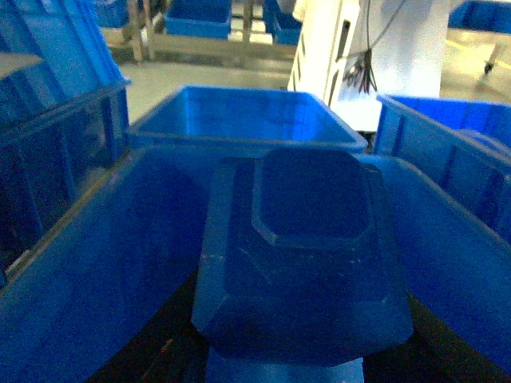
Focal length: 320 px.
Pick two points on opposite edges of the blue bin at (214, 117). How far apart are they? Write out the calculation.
Actual size ~ 32.2 cm
Opposite edges: (145, 116), (341, 120)
Size in pixels = sqrt((341 - 145)**2 + (120 - 116)**2) = 196 px
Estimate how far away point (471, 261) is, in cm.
26.0
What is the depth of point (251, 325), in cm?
6.3
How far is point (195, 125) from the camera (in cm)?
78.3
